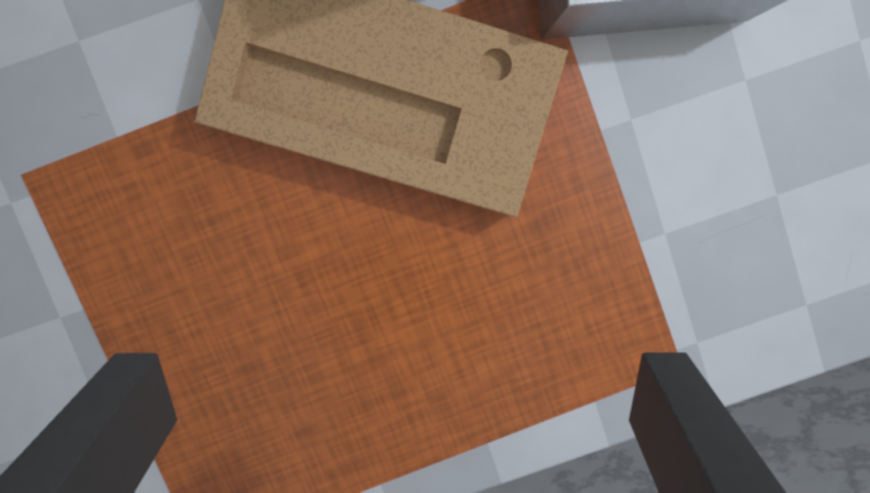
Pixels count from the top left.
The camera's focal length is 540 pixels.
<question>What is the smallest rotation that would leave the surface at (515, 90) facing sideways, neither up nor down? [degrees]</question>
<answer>90</answer>
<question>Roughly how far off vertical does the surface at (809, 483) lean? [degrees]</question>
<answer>0</answer>
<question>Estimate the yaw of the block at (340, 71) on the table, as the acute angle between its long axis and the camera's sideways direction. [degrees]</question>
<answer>16</answer>
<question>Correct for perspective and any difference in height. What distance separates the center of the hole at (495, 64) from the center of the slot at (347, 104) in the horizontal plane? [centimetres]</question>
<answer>7</answer>
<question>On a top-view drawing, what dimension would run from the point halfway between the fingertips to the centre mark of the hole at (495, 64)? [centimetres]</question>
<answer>10</answer>
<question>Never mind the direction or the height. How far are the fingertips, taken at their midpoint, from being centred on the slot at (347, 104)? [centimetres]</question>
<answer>8</answer>
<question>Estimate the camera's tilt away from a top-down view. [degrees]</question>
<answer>6</answer>
